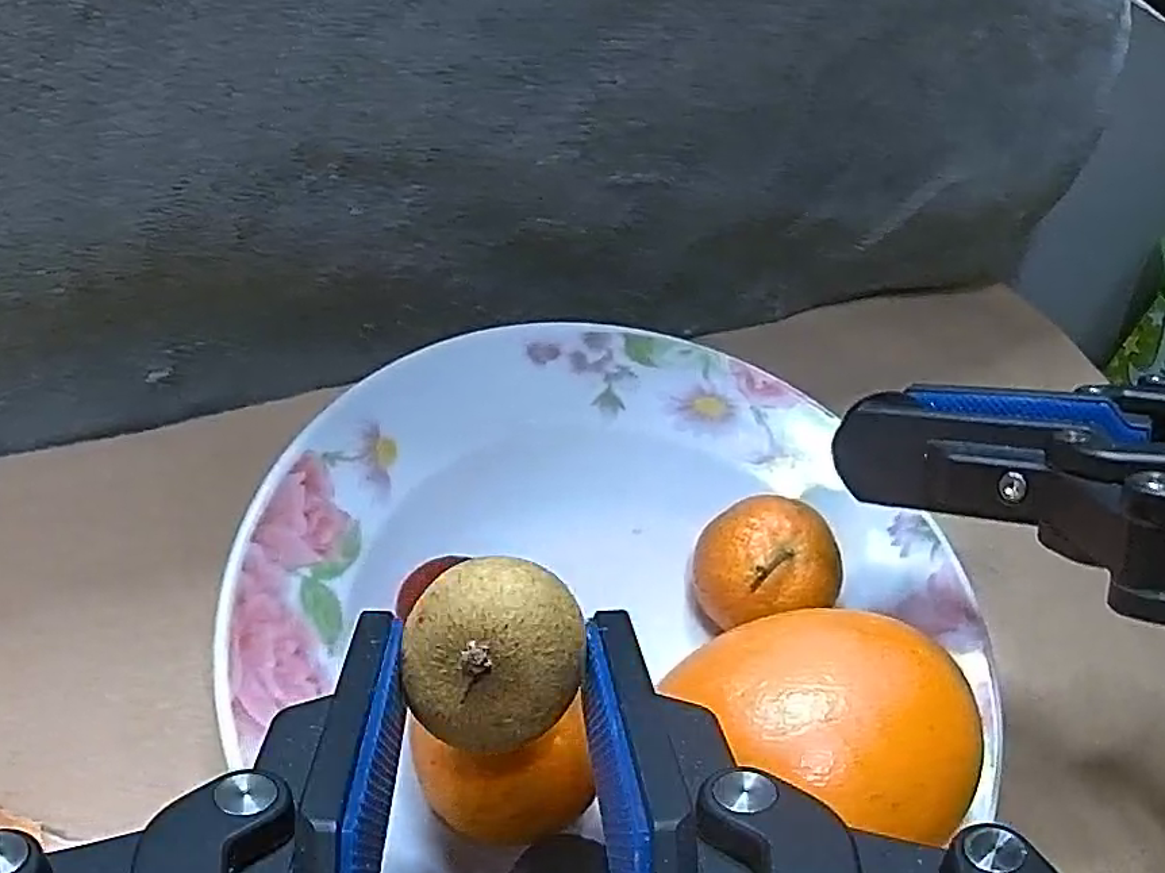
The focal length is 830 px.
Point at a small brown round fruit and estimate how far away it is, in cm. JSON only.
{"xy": [492, 656], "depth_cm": 10.3}
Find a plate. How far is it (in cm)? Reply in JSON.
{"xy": [575, 447], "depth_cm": 21.1}
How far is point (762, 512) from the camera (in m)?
0.19
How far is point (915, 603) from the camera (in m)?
0.19
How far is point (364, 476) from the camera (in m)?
0.18
